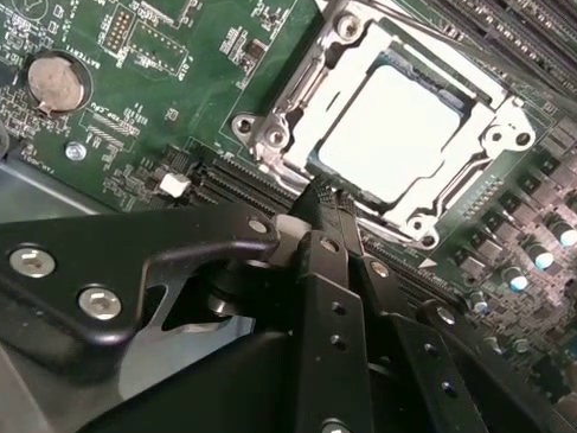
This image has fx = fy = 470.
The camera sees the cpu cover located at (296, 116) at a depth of 7 inches.
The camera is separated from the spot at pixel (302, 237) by 5 inches.
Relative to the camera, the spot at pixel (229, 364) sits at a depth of 3 inches.
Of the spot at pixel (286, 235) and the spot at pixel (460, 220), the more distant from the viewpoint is the spot at pixel (460, 220).
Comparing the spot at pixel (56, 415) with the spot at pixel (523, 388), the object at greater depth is the spot at pixel (523, 388).
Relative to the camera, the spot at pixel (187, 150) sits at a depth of 7 inches.
